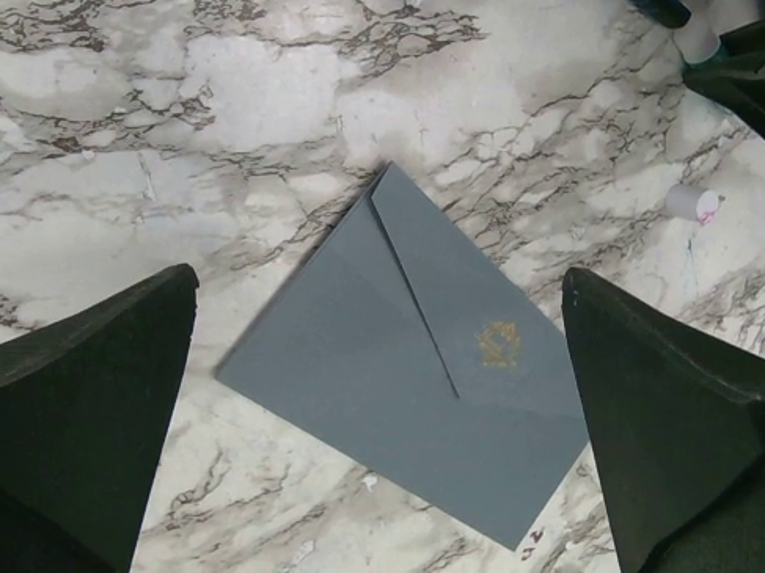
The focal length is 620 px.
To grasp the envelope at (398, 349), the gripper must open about 10.9 cm.
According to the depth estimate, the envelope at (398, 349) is 27.8 cm from the camera.
